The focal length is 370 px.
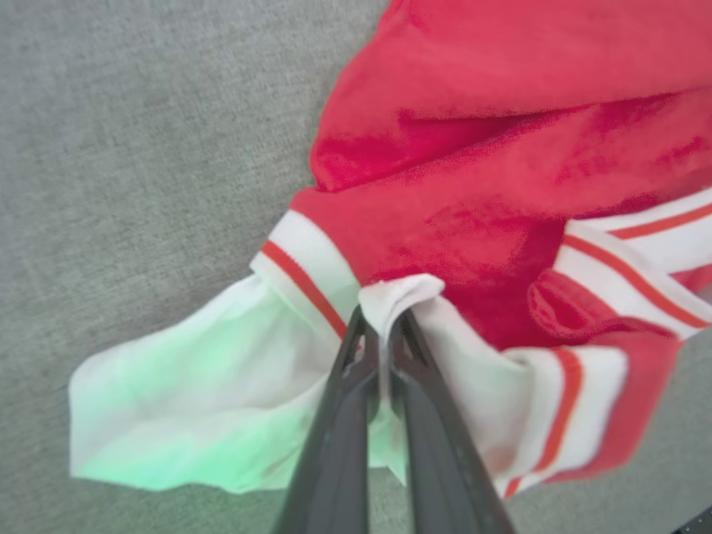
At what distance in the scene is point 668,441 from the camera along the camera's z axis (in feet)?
0.47

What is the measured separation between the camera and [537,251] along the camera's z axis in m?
0.13

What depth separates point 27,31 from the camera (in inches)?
4.91

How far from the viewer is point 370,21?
0.428 feet

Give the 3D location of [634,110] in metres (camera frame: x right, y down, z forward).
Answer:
(0.114, -0.064, 0.137)

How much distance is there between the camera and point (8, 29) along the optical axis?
0.409 ft

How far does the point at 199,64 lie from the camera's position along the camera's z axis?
125mm

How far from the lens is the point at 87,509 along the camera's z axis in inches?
4.61

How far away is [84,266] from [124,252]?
0.01m

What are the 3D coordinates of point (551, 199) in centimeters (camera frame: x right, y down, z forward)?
(7.3, -2.5, 13.1)

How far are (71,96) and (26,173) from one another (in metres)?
0.03

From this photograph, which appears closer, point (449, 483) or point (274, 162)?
point (449, 483)

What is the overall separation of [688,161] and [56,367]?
25.2 cm

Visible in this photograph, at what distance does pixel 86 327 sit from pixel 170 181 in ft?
0.17

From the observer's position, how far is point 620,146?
0.14m

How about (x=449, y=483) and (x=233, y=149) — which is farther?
(x=233, y=149)

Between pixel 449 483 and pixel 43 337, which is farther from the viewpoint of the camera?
pixel 43 337

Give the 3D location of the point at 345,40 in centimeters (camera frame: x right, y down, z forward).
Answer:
(-0.4, -8.2, 12.9)

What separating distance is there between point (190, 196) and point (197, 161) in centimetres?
1.2

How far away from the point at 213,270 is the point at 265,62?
0.07 metres

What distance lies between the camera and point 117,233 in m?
0.12
